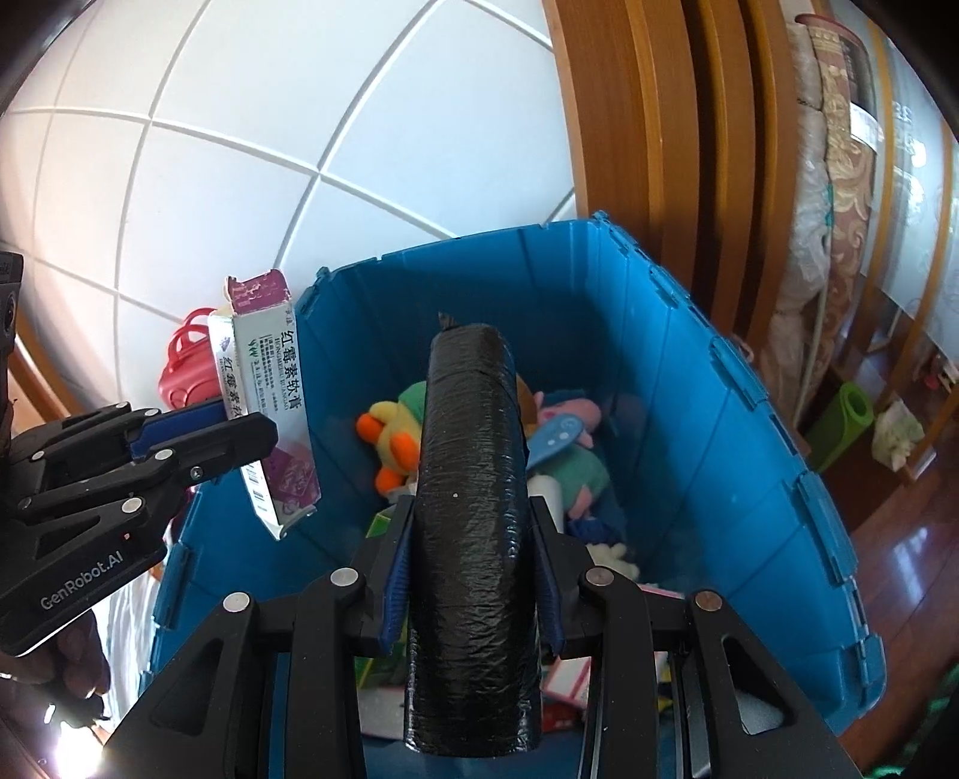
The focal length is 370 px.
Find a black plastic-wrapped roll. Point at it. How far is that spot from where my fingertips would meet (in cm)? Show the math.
Where the fingertips would meet: at (478, 514), depth ≈ 12.9 cm
Black plastic-wrapped roll: at (474, 639), depth ≈ 8.4 cm
Ahead = object depth - fingertip depth = 8.4 - 12.9 = -4.5 cm
Right of the fingertips ≈ -0.1 cm
Down from the fingertips ≈ 2.2 cm
Total distance = sqrt(ahead^2 + right^2 + down^2) = sqrt((-4.5)^2 + (-0.1)^2 + 2.2^2) = 5.0 cm
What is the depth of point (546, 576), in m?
0.08
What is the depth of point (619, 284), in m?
0.38
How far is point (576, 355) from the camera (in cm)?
56.4
